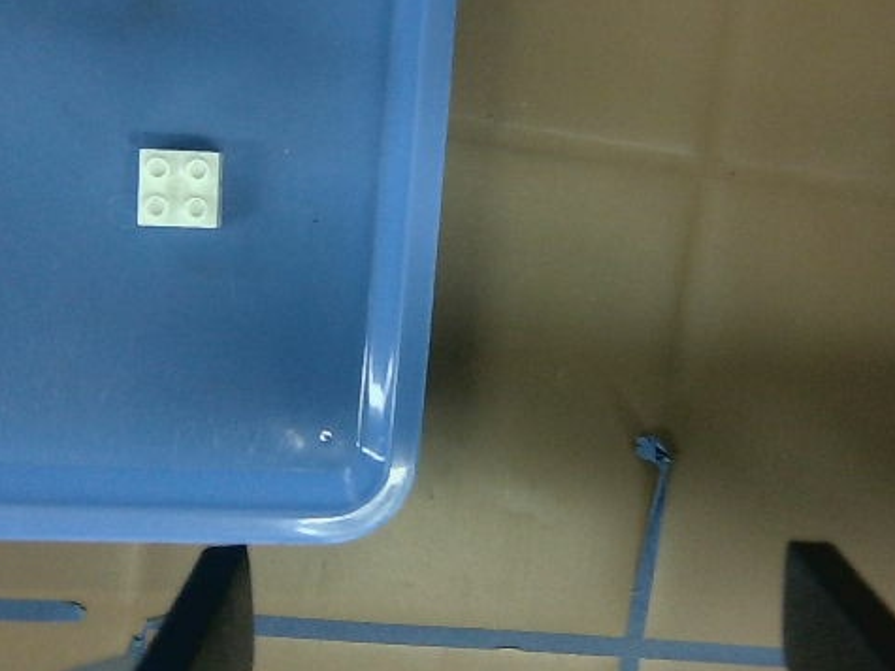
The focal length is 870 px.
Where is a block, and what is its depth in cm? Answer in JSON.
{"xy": [178, 180], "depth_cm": 38.6}
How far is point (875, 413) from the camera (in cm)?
46.6
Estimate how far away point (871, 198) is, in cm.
45.5
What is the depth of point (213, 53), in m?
0.399
